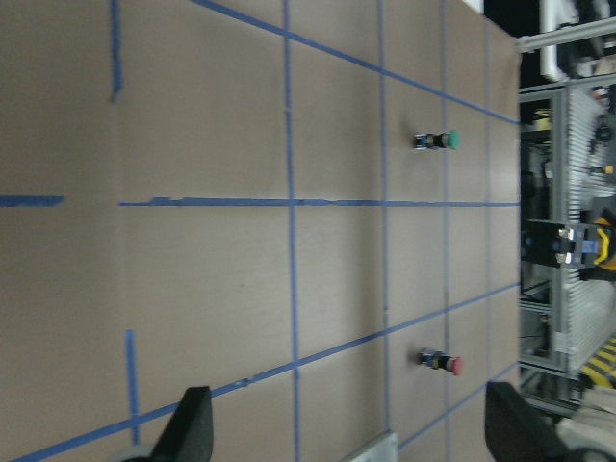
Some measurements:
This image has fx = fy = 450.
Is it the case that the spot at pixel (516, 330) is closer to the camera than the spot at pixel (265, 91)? No
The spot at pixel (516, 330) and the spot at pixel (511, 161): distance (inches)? It comes to 14.9 inches.
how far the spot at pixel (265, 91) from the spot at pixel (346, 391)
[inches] That's roughly 17.3 inches.
